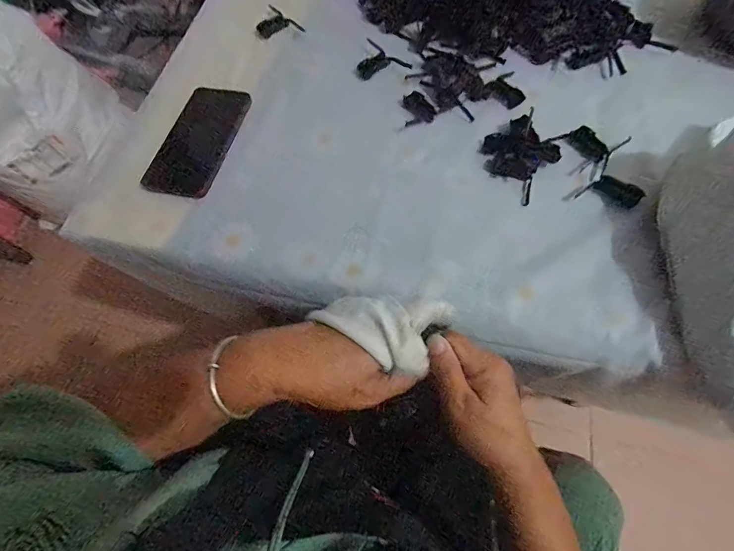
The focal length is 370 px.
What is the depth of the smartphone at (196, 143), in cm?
45.6
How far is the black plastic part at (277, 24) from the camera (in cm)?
55.9
